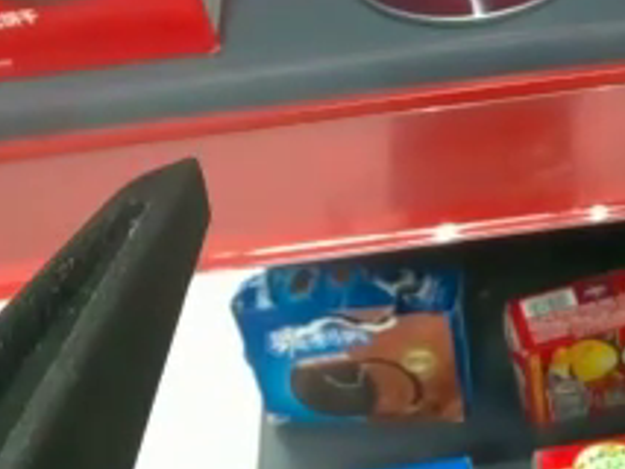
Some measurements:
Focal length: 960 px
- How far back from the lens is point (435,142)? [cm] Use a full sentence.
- The camera is separated from point (435,142) by 22.6 centimetres.
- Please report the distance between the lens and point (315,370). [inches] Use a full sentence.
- The estimated depth of point (315,370) from the camera is 22.0 inches.
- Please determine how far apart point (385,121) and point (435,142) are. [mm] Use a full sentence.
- Point (385,121) and point (435,142) are 13 millimetres apart.
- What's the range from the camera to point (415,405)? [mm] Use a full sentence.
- From the lens, point (415,405) is about 568 millimetres away.
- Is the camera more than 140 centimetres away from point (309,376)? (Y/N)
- N.
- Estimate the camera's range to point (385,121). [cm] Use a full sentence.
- Relative to the camera, point (385,121) sits at a depth of 22.4 centimetres.
